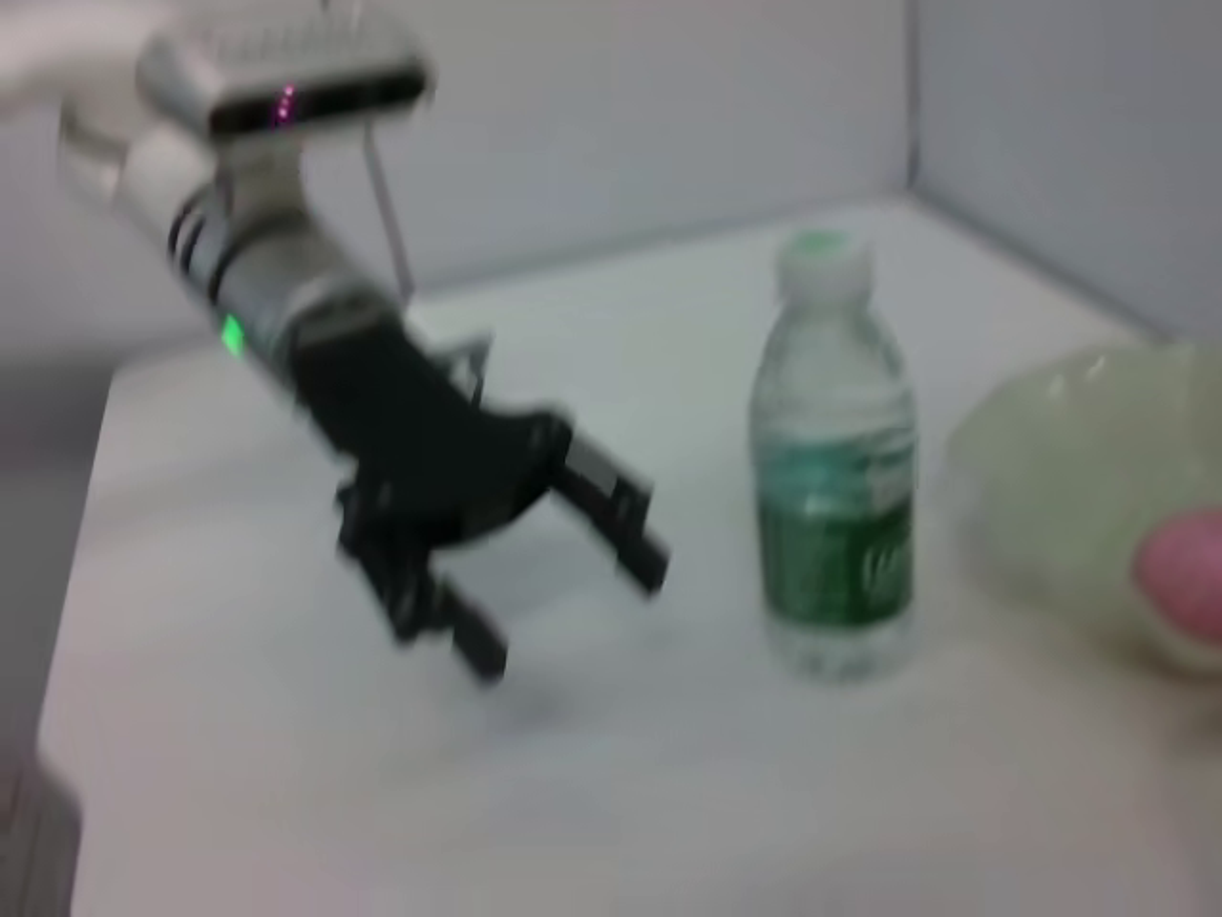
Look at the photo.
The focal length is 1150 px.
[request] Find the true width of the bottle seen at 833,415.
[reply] 2 inches
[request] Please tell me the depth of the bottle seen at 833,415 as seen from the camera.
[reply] 16 inches
